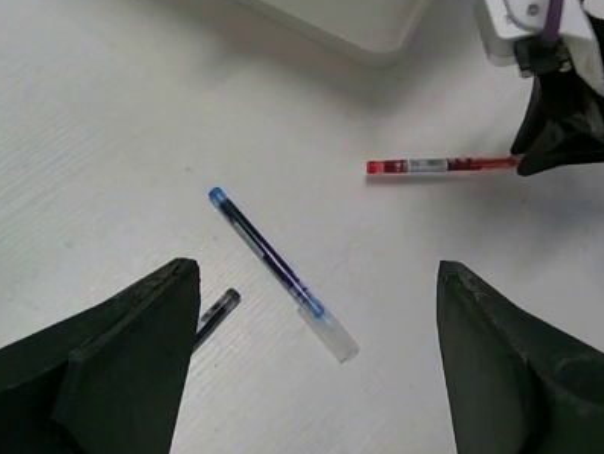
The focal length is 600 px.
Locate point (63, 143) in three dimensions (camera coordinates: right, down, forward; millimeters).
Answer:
(-160, -56, 408)

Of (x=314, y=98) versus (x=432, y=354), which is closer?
(x=432, y=354)

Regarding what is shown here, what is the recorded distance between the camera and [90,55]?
438mm

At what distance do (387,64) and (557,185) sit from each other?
165 mm

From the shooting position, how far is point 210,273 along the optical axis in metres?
0.39

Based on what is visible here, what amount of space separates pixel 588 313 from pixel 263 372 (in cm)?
23.4

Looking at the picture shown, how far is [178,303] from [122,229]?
0.892 ft

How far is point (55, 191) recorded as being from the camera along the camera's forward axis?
394mm

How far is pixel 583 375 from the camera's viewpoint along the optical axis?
7.5cm

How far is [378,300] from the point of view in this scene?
39.8cm

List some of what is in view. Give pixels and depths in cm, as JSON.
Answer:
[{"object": "thin blue-capped pen", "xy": [276, 273], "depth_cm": 39.5}]

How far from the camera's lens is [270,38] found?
470 mm

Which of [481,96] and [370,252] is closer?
[370,252]

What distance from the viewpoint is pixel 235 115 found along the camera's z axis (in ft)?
1.44

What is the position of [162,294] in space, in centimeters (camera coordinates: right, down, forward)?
(-2.8, 1.3, 12.1)

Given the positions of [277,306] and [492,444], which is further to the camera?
[277,306]

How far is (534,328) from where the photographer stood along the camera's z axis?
9.6 centimetres

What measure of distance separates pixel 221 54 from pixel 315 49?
0.07 metres
